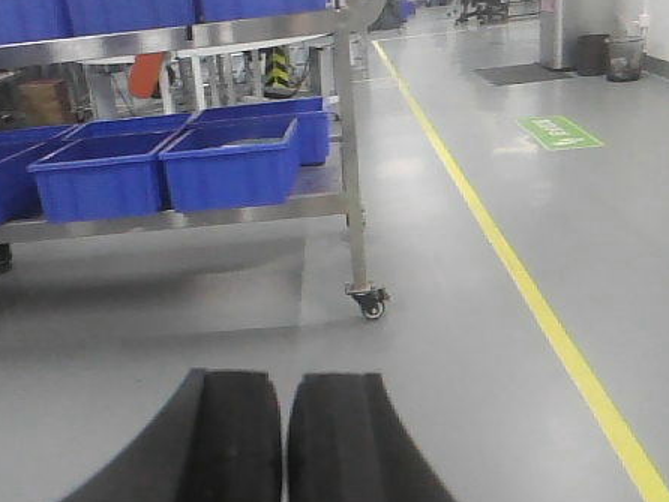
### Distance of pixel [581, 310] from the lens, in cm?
214

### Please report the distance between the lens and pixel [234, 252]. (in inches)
111

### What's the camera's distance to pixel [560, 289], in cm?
227

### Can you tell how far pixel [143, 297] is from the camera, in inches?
99

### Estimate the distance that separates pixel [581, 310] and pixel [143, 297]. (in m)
1.38

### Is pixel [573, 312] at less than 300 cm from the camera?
yep

